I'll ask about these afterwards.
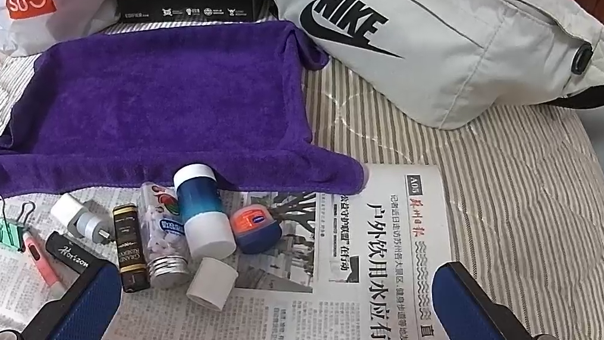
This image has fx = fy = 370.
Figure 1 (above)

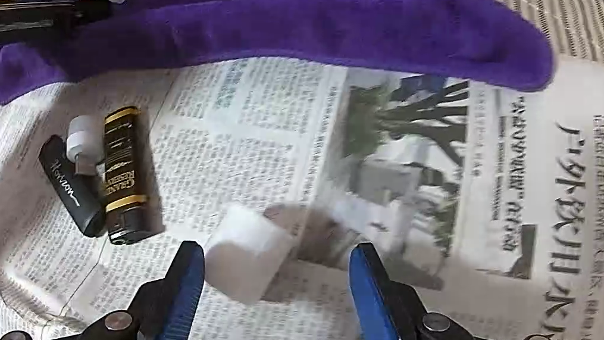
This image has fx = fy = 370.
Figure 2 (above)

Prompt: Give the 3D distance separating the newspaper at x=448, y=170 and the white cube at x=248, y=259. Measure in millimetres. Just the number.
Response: 86

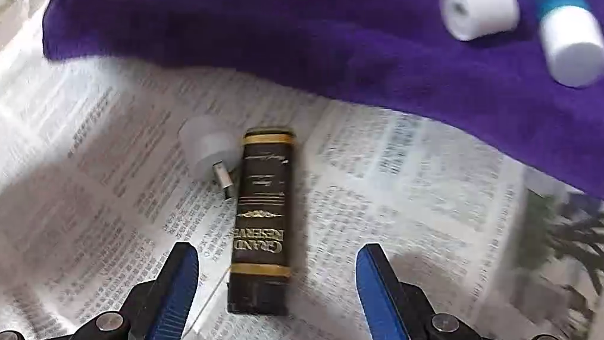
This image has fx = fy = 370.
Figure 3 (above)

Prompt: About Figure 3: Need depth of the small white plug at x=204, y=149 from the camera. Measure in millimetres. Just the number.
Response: 142

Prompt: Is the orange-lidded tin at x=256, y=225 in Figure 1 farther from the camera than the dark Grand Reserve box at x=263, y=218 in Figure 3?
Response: yes

